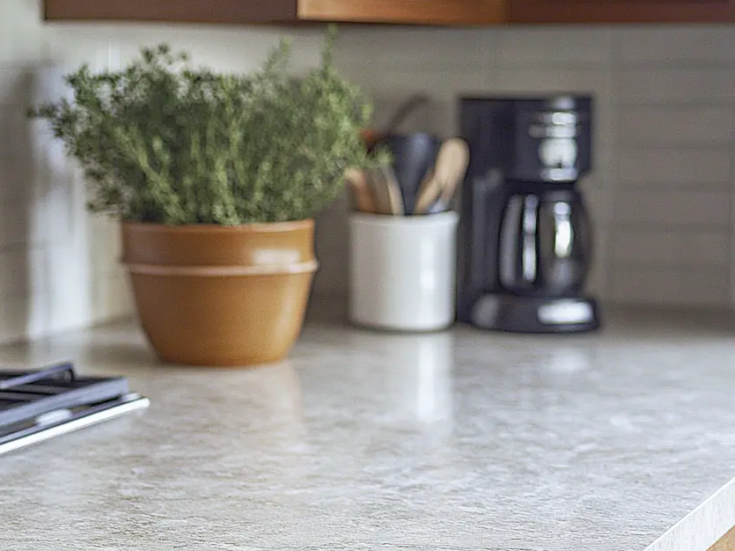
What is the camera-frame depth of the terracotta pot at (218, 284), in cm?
271.6
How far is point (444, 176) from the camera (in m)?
3.021
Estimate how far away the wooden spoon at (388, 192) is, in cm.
301.2
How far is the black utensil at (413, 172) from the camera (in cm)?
302.4
